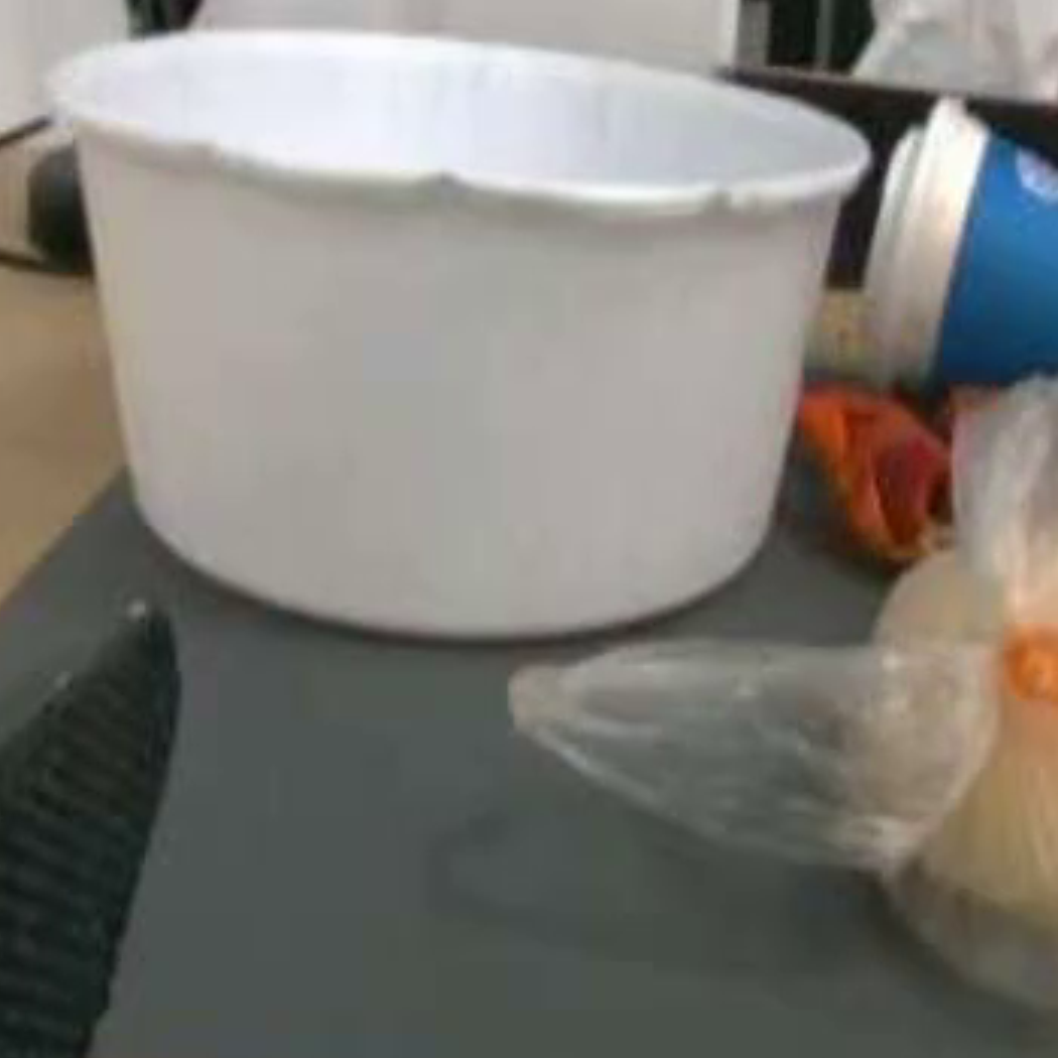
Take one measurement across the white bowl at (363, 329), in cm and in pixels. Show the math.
Actual span ≈ 18.2 cm
Endpoints: (105, 303), (796, 375)
Span in pixels = √((796 − 105)² + (375 − 303)²) = 695 px
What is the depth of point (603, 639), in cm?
39.0
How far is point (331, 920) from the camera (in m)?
0.277
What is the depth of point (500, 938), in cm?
27.8
